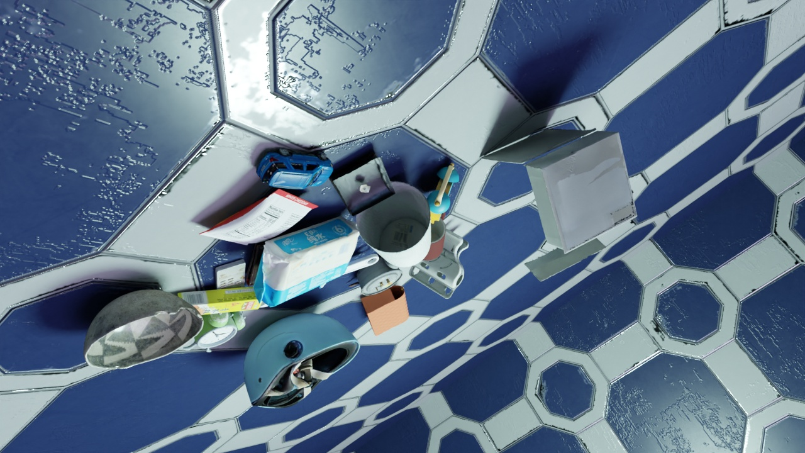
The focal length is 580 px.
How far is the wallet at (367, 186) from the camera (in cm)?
97.1
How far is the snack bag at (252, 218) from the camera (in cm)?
89.9
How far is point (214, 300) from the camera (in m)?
1.022
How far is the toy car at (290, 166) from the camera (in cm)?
84.4
